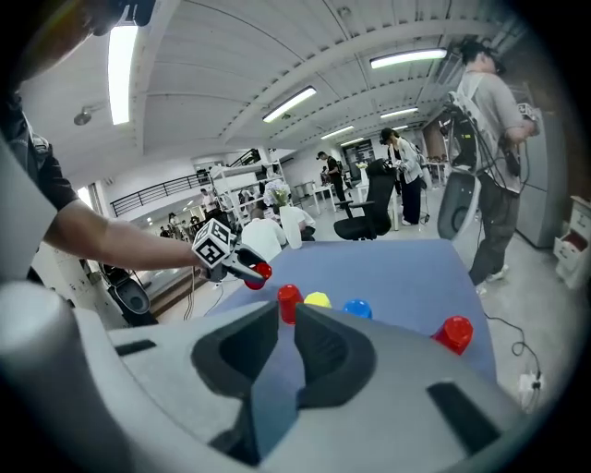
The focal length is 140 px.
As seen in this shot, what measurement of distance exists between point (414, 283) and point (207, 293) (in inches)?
94.97

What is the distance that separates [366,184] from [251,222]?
1.810 m

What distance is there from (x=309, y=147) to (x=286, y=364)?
6.398 meters

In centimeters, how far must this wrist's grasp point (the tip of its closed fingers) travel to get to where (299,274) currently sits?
38.1

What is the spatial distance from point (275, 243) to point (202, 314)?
1.327 meters

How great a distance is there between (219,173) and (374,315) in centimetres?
328.3

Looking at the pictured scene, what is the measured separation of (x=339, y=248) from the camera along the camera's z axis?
0.551 metres

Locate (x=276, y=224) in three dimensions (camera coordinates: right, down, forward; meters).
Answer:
(-0.128, -0.138, 1.595)

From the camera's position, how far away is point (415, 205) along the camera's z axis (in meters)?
1.680

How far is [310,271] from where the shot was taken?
0.477 metres

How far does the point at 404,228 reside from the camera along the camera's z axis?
6.054ft

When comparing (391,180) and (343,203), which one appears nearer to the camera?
(391,180)

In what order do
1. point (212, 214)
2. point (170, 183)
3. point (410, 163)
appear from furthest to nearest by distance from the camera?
point (170, 183) > point (212, 214) > point (410, 163)

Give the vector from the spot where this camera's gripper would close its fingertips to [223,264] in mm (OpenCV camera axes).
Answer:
(-143, 14, 198)

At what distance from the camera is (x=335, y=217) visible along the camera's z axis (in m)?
3.435

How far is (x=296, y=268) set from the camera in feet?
1.704

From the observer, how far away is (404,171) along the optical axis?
1561 millimetres

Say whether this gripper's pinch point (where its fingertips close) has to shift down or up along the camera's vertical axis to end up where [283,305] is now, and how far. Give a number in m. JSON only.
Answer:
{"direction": "down", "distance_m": 0.103}

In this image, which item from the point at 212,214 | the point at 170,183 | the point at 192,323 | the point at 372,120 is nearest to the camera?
the point at 192,323

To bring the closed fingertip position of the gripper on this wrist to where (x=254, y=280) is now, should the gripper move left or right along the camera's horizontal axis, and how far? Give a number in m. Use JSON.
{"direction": "left", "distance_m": 0.079}

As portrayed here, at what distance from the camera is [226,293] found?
1.803 metres

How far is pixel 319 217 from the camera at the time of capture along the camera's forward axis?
150.88 inches

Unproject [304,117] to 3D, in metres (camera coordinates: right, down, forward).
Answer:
(0.480, -3.395, 3.278)

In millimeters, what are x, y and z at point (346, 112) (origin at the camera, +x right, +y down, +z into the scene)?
(1848, -3869, 3305)

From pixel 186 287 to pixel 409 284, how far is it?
2834mm

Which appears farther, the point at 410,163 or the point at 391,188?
the point at 410,163

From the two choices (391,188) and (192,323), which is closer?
(192,323)
